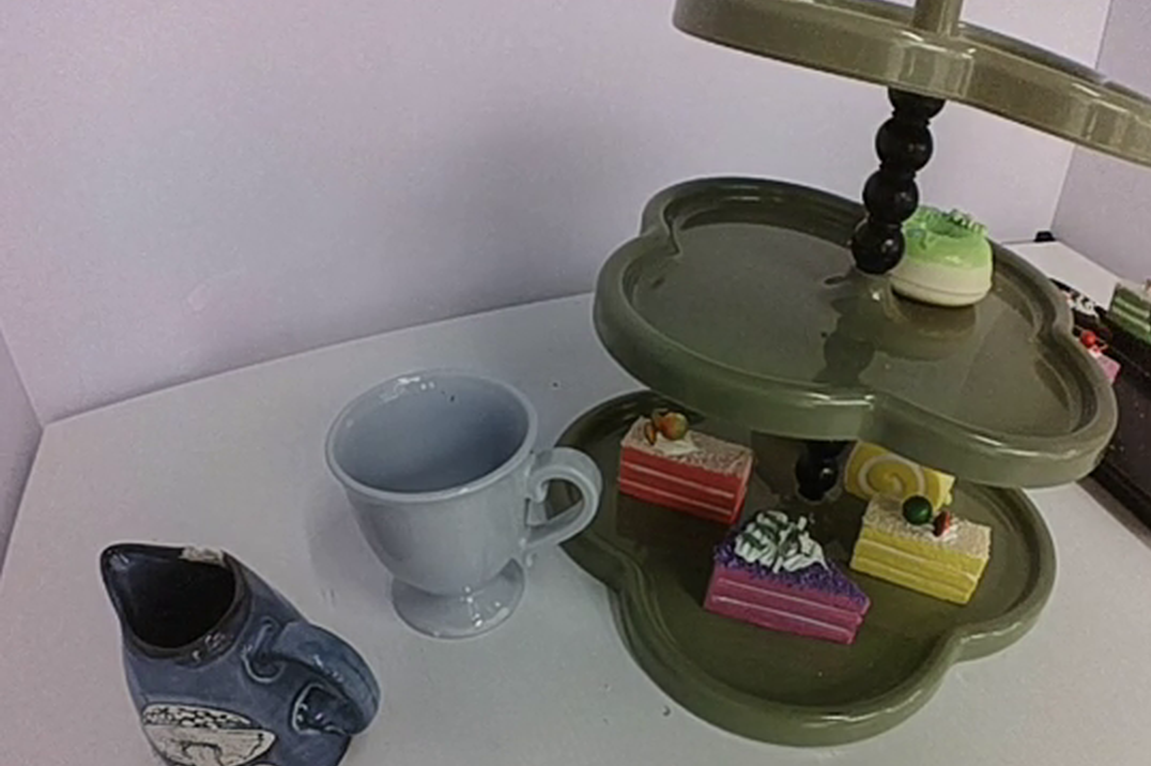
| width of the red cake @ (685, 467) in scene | 4.0 centimetres. |
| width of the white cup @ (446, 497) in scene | 10.4 centimetres. |
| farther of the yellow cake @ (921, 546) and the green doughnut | The yellow cake. |
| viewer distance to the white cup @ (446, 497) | 25.2 centimetres. |
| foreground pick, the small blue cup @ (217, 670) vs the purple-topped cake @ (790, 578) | The small blue cup. |
